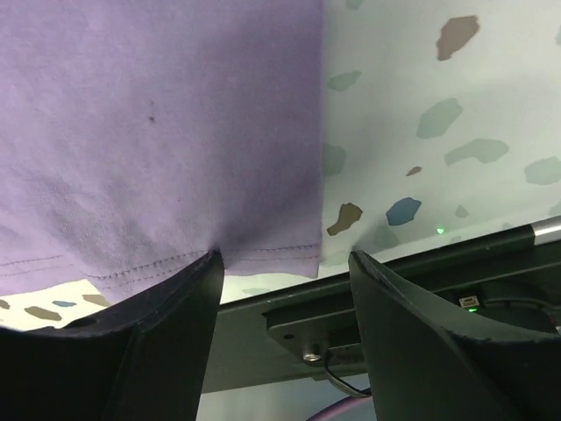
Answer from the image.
Say whether the cloth at [160, 144] is less than 5 inches from the pincer tips.
(A) No
(B) Yes
B
